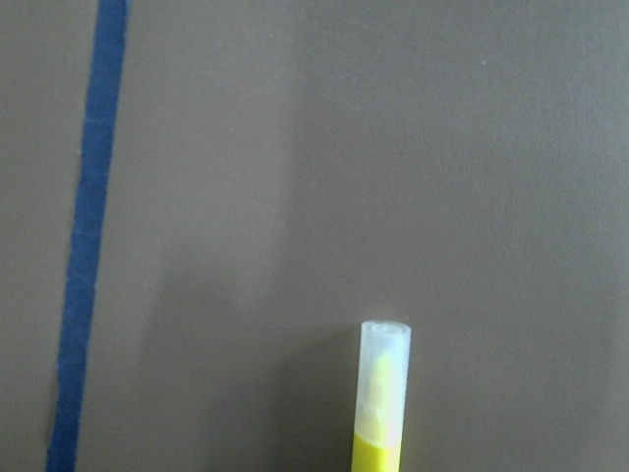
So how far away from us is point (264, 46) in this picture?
143 millimetres.
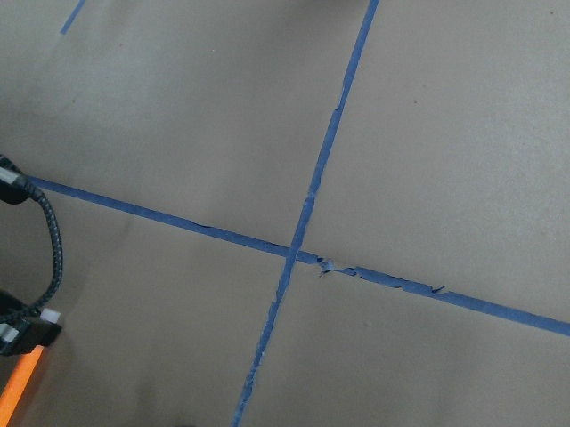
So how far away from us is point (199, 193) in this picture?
426 millimetres.
